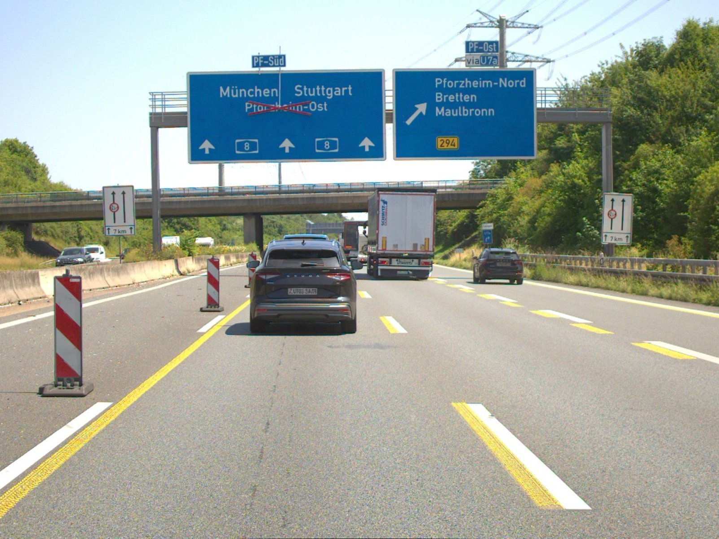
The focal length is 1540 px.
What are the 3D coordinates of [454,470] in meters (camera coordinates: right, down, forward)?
(0.65, 1.35, 10.44)

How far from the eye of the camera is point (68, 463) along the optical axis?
1061cm

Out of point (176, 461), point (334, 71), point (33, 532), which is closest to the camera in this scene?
point (33, 532)

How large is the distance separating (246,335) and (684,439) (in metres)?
13.6

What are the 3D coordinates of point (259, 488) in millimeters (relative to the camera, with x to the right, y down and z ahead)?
(-619, 1352, 9563)

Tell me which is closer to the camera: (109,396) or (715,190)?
(109,396)

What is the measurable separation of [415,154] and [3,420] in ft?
197

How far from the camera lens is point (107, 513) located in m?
8.70

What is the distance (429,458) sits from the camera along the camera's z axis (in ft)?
36.2

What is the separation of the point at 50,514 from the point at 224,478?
5.50 feet

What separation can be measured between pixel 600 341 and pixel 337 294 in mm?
4300

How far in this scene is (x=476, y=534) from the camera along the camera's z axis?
26.8 feet

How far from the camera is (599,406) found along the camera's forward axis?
14756 mm

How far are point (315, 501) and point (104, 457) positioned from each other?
230cm

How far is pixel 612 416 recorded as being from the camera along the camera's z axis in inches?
547

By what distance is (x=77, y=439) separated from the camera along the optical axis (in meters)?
12.0

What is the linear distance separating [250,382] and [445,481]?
746 centimetres

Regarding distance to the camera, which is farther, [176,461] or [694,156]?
[694,156]

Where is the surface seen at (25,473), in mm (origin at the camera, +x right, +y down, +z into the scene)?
(-2213, 1345, 10210)

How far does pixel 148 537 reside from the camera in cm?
803

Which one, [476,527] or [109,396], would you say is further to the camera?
[109,396]

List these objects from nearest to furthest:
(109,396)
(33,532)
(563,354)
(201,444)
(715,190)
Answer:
1. (33,532)
2. (201,444)
3. (109,396)
4. (563,354)
5. (715,190)

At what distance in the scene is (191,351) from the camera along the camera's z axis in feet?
70.6
